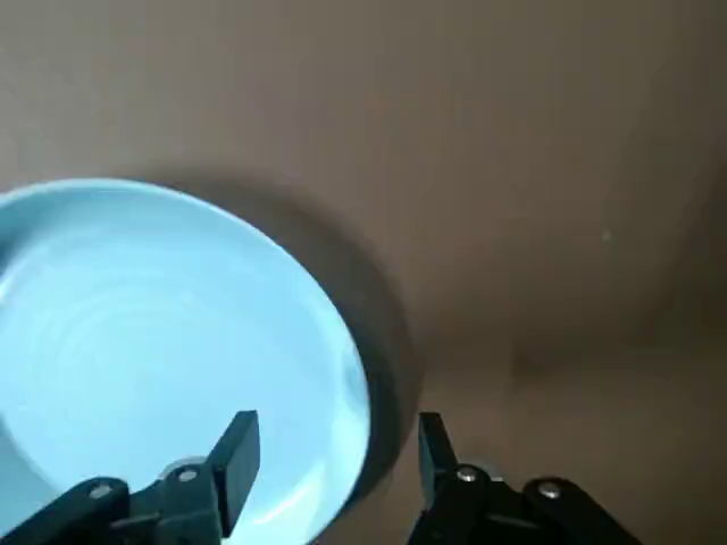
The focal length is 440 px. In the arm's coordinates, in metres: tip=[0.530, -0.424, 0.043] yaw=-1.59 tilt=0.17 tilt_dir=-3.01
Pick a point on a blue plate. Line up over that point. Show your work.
Blue plate: pixel (157, 318)
Spot straight below the gripper: (342, 382)
Gap right in the picture ≈ -0.074 m
Gap up in the picture ≈ 0.030 m
Picture right, in the arm's axes = (cos(yaw), sin(yaw)) = (cos(-1.59), sin(-1.59)) = (-0.019, -1.000)
Picture up, in the arm's axes = (-sin(yaw), cos(yaw)) = (1.000, -0.019)
Move = gap right × picture right + gap up × picture up = -0.074 × (-0.019, -1.000) + 0.030 × (1.000, -0.019) = (0.031, 0.073) m
New position = tip + move = (0.530, -0.424) + (0.031, 0.073) = (0.561, -0.351) m
Distance to move = √(0.031² + 0.073²) = 0.079 m
Lined up before the move (within 0.02 m)? 0.079 ≥ 0.02, so no
